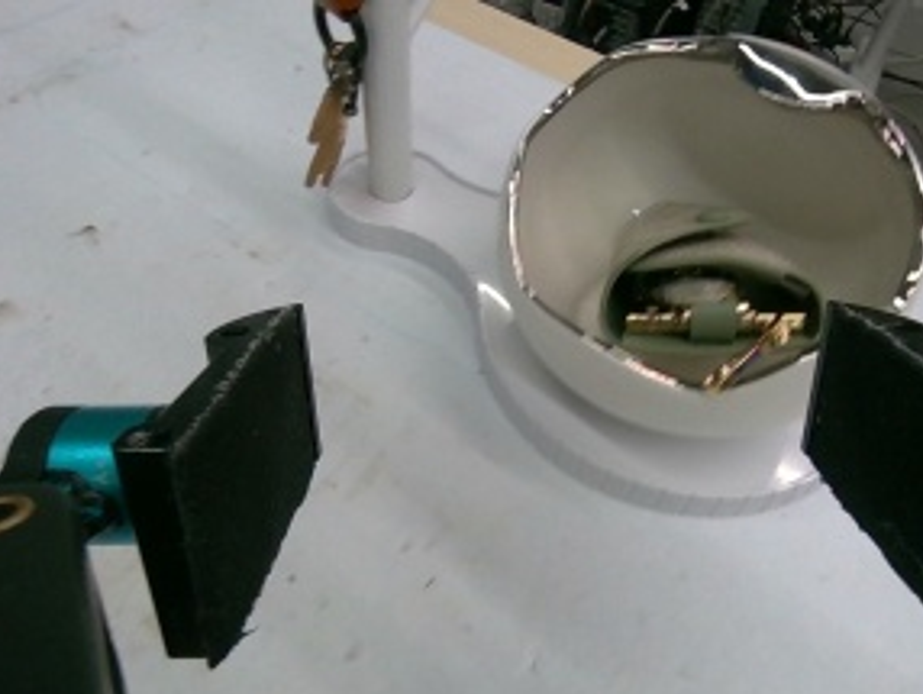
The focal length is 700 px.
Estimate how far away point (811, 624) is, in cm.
23.3
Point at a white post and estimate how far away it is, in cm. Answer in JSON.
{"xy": [385, 98], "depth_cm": 28.2}
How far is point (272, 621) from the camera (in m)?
0.217
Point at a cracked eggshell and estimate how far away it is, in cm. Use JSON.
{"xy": [582, 227], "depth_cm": 26.9}
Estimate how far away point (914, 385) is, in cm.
8.4
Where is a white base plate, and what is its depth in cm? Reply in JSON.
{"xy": [659, 476], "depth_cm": 24.4}
